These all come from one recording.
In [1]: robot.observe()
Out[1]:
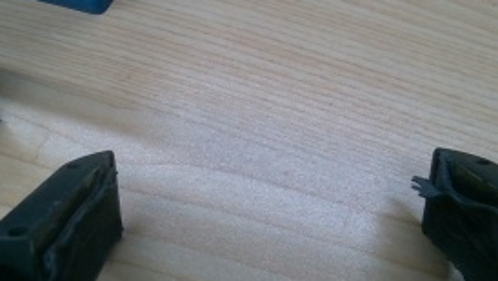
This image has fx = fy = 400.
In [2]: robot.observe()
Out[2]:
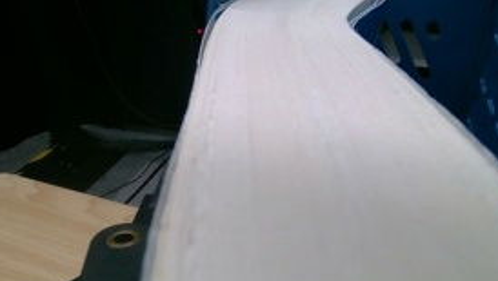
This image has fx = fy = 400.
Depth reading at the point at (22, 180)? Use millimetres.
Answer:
436 millimeters
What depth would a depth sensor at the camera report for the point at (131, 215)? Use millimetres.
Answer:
392 millimeters
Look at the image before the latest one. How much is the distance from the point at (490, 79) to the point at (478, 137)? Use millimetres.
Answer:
25 millimeters
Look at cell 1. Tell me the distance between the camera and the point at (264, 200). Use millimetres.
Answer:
110 millimeters
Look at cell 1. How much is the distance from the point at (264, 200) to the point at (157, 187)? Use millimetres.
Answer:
30 millimeters
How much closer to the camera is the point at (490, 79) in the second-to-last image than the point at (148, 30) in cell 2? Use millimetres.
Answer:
1171 millimeters
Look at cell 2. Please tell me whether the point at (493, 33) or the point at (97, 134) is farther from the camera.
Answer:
The point at (97, 134)
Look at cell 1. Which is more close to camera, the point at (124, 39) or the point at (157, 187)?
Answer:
The point at (157, 187)
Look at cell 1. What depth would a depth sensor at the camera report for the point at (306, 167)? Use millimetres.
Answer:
115 millimeters
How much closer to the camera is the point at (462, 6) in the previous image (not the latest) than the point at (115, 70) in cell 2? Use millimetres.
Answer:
1206 millimeters
